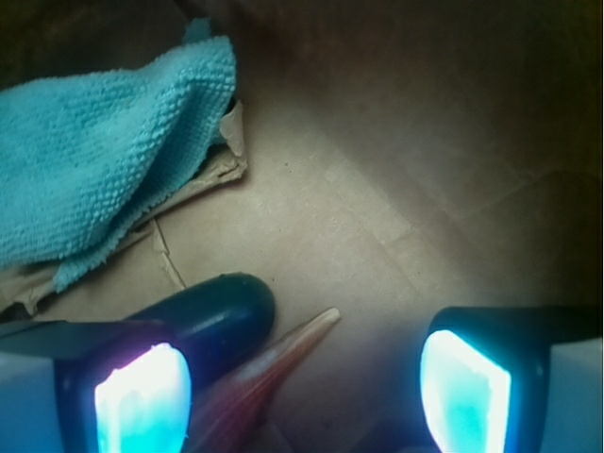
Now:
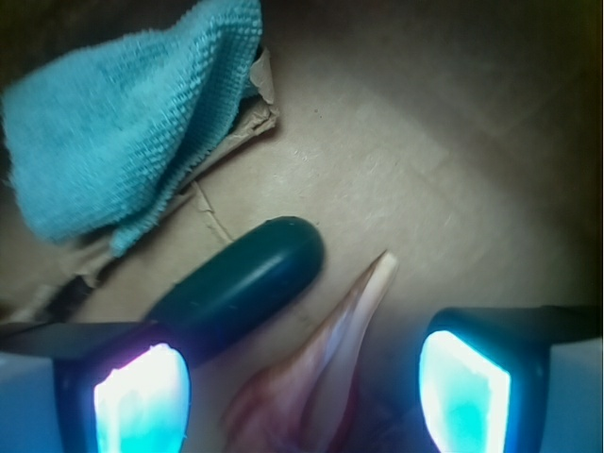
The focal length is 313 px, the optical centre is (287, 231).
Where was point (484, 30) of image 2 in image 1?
[458, 117]
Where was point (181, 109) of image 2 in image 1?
[140, 158]
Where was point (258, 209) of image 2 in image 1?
[214, 256]
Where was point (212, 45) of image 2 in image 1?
[180, 98]
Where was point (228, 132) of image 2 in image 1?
[193, 176]
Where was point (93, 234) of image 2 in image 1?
[36, 265]
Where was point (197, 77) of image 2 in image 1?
[161, 128]
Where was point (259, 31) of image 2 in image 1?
[231, 87]
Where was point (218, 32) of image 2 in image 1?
[187, 86]
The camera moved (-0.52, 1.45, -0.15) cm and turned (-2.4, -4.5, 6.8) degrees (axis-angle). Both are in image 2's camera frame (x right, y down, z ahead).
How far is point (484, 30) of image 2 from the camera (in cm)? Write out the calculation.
In image 1: (458, 117)
Lens distortion: too large to triangulate
Depth by eye ≈ 7.7 cm
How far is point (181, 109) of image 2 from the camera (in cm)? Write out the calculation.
In image 1: (140, 158)
Lens distortion: small
Without the rotation = (140, 158) rotated by (2.4, 4.5, -6.8) degrees = (160, 163)
Shift in y = 163 − 109 = 54 px
Pixels from centre = 163 − 231 = -68 px
Depth = (focal length × move down − pixels from centre × move ahead) ÷ shift = (313 × 1.45 − (-68) × (-0.15)) ÷ 54 = (453.85 − 10.2) ÷ 54 = 443.65 ÷ 54 = 8.2 cm
